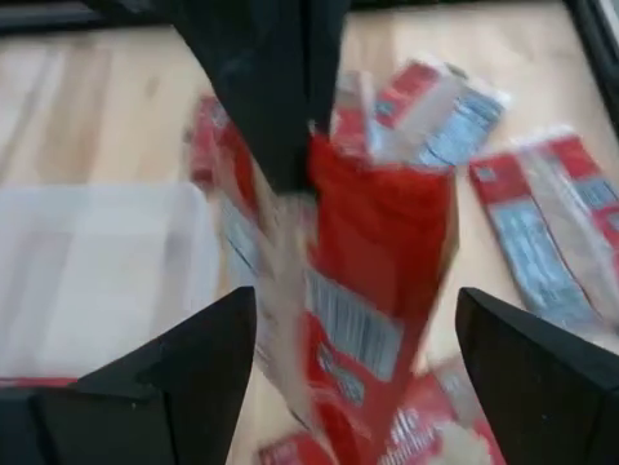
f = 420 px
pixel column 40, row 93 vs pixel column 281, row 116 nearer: Pixel column 281, row 116
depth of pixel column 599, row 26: 0.411 metres
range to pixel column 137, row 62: 0.455 metres
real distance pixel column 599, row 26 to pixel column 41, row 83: 0.584 metres
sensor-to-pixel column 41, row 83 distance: 0.455 metres
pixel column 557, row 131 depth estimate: 0.359 metres
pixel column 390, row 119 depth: 0.391 metres
